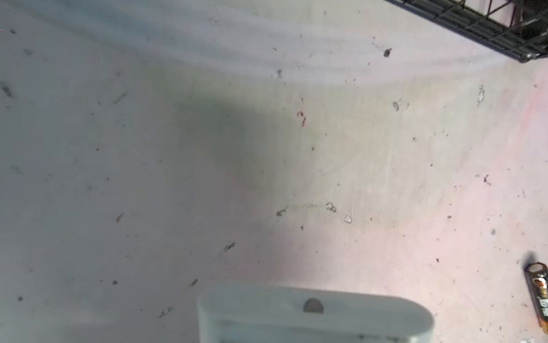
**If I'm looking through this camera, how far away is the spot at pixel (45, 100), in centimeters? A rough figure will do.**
about 11 centimeters

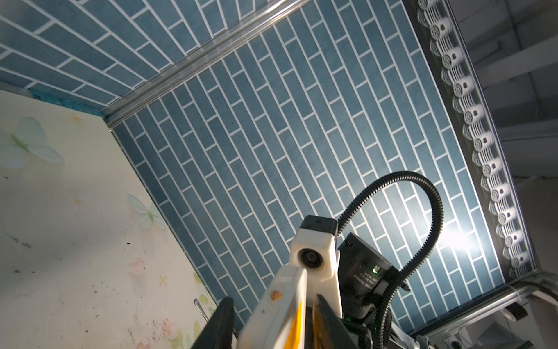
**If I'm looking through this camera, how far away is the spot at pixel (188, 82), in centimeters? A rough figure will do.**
about 54 centimeters

